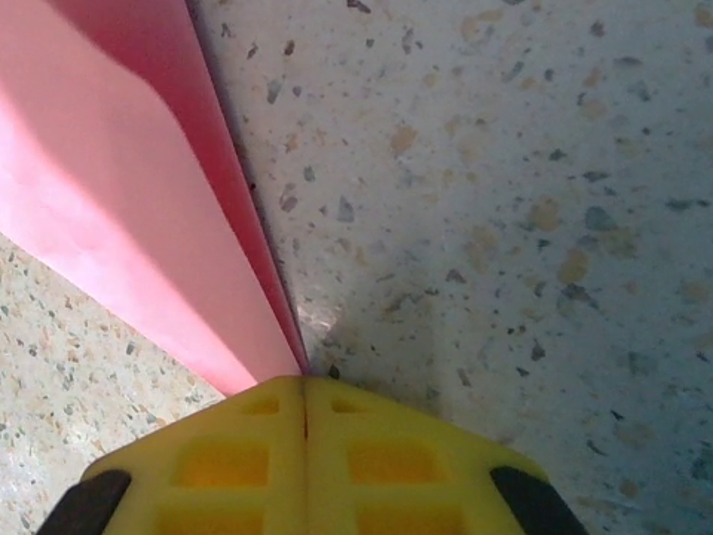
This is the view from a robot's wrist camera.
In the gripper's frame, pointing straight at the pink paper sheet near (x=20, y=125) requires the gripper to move up.
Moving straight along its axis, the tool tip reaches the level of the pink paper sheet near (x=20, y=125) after 0.041m.
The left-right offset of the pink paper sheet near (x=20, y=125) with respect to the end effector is 0.058m left.
